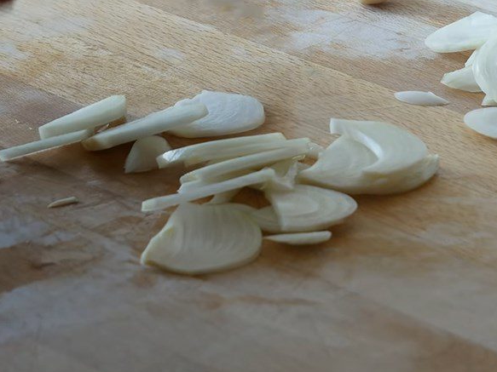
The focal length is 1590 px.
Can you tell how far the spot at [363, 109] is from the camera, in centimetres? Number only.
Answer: 51.2
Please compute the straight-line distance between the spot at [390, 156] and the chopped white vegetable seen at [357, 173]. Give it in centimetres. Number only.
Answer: 1.2
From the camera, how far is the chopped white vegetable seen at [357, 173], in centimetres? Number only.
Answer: 46.6
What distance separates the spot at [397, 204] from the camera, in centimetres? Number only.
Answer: 46.0
